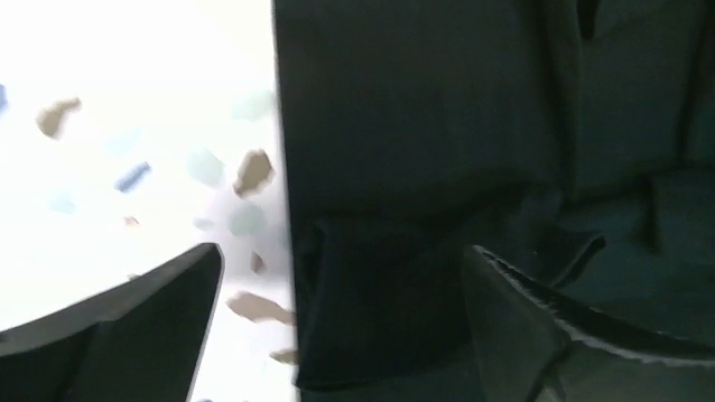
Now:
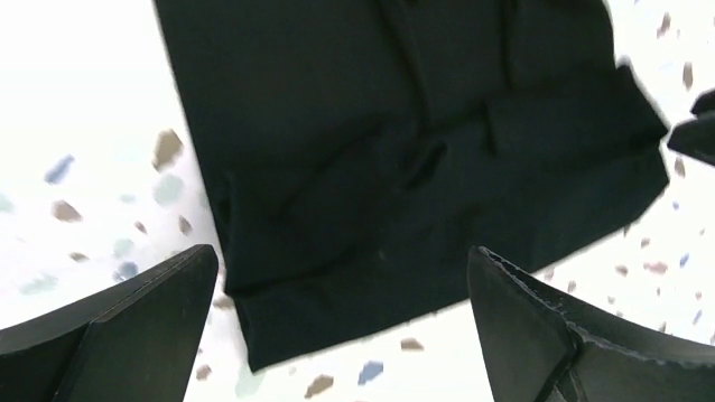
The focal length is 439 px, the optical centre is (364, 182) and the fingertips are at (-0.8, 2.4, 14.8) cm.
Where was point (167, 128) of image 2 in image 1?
[258, 148]
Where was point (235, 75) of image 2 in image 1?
[349, 100]
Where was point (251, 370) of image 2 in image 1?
out of view
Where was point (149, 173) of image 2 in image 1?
[229, 197]
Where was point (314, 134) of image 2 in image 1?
[427, 185]
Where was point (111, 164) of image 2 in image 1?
[189, 180]
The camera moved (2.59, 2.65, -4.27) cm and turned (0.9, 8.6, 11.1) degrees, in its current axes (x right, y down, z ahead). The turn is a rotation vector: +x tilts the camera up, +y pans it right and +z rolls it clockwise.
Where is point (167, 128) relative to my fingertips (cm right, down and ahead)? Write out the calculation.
Same point in image 1: (258, 148)
Lens distortion: small
Corrected for the turn = (258, 148) rotated by (-0.9, -8.6, -11.1) degrees = (181, 182)
Parallax in y = 182 - 128 = 54 px
Pixels from centre = 182 - 182 = 0 px
Depth = (focal length * move down - pixels from centre * move ahead) / parallax = (439 * 2.65 - 0 * (-4.27)) / 54 = (1163.35 - 0) / 54 = 1163.35 / 54 = 21.5 cm
Right of the camera: about -9.8 cm
Down from the camera: about -2.7 cm
From the fingertips = (right, down, depth) - fingertips = (-9.8, -2.7, 21.5) - (-0.8, 2.4, 14.8) = (-9.0, -5.1, 6.7) cm
Between the fingers? no
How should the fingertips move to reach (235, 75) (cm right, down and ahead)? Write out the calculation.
Same point in image 1: (349, 100)
Lens distortion: small
Corrected for the turn = (349, 100) rotated by (-0.9, -8.6, -11.1) degrees = (267, 117)
Parallax in y = 117 - 75 = 42 px
Pixels from centre = 117 - 182 = -65 px
Depth = (focal length * move down - pixels from centre * move ahead) / parallax = (439 * 2.65 - (-65) * (-4.27)) / 42 = (1163.35 - 277.55) / 42 = 885.8 / 42 = 21.1 cm
Right of the camera = (x - centre x) * depth / focal length = (235 - 364) * 21.1 / 439 = -6.2 cm
Down from the camera = (y - centre y) * depth / focal length = (75 - 182) * 21.1 / 439 = -5.1 cm
From the fingertips = (right, down, depth) - fingertips = (-6.2, -5.1, 21.1) - (-0.8, 2.4, 14.8) = (-5.4, -7.5, 6.3) cm
Between the fingers? no
